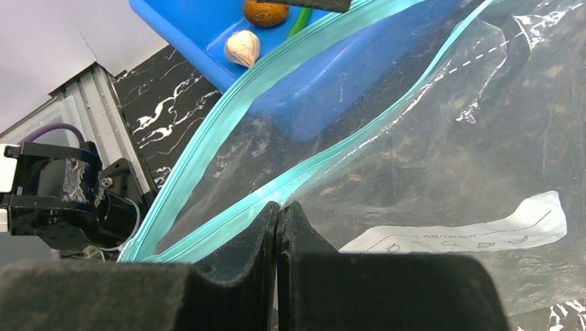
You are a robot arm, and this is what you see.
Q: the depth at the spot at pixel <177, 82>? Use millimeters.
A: 499 millimeters.
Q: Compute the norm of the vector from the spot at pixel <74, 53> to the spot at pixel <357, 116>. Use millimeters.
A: 475 millimeters.
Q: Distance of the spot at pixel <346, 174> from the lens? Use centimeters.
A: 33.5 centimeters.
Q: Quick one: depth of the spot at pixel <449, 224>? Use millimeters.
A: 314 millimeters.
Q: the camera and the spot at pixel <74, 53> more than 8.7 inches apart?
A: Yes.
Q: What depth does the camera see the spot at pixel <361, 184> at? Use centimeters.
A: 33.5 centimeters.
